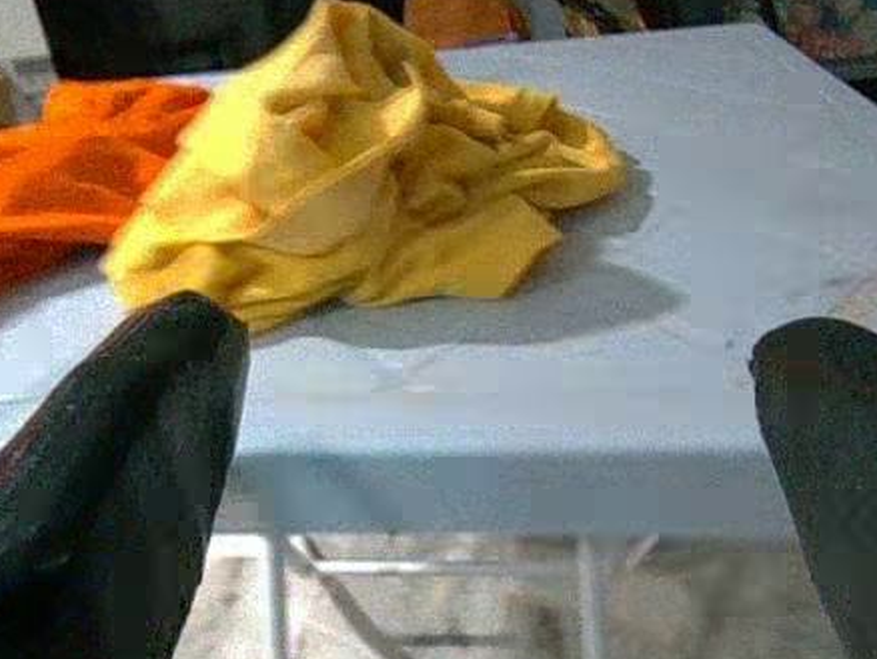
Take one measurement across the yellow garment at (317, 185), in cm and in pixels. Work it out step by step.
Real size ≈ 16.5 cm
Opposite edges: (203, 113), (491, 297)
Apparent size = √((491 − 203)² + (297 − 113)²) = 342 px
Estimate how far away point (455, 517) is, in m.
0.290
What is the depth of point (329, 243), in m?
0.345
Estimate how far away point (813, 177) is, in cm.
49.1
